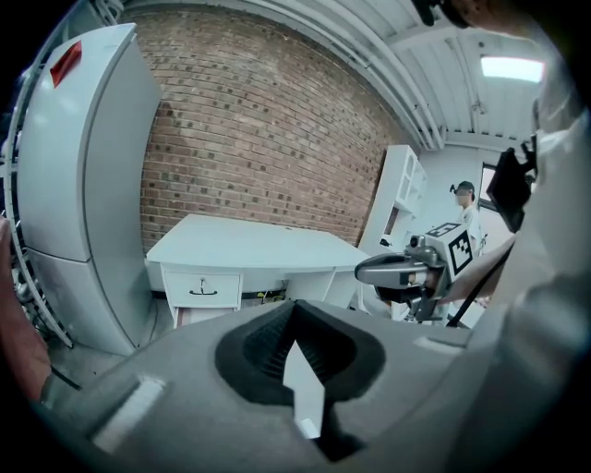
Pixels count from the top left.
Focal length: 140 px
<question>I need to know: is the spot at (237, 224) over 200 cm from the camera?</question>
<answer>No</answer>
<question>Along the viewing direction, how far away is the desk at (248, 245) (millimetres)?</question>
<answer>629 mm</answer>
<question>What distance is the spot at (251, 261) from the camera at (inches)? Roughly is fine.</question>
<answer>20 in</answer>
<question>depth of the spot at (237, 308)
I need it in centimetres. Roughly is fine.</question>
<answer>60 cm</answer>
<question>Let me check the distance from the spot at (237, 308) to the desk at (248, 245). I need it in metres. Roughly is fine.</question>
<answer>0.31 m</answer>
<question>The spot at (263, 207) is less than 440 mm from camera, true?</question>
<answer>No</answer>
